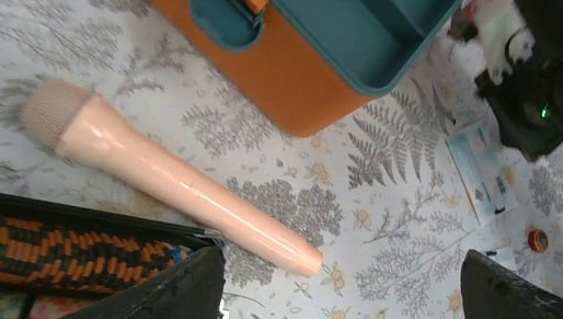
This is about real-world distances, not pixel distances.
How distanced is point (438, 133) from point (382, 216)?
11.8 cm

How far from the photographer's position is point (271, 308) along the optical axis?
0.382 meters

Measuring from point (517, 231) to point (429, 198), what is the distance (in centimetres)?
12.6

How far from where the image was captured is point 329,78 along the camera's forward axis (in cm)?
31.5

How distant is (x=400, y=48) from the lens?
35.6 cm

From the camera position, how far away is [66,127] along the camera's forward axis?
319 millimetres

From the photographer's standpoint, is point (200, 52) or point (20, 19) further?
point (200, 52)

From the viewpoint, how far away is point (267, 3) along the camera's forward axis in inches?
11.81

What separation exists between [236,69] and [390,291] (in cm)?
23.9

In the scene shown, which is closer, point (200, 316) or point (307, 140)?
point (200, 316)

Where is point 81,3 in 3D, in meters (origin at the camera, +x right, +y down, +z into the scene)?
(-0.149, -0.117, 0.389)

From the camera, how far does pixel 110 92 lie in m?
0.380

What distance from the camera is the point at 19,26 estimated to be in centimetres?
37.0

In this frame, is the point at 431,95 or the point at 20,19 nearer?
the point at 20,19

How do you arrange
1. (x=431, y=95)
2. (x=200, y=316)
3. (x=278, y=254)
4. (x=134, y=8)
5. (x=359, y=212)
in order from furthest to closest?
1. (x=431, y=95)
2. (x=359, y=212)
3. (x=134, y=8)
4. (x=278, y=254)
5. (x=200, y=316)

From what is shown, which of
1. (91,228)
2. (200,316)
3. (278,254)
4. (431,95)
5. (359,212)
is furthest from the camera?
(431,95)

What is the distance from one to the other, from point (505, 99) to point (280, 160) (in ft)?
0.692

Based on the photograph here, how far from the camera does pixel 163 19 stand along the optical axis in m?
0.409

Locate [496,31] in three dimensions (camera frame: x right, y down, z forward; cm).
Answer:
(18.9, -11.3, 40.0)

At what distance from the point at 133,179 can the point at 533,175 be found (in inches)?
17.33

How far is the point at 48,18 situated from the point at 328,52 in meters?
0.216

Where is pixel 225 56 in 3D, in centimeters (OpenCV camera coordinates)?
(-4.2, -7.9, 38.4)

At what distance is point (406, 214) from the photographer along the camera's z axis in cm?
44.9
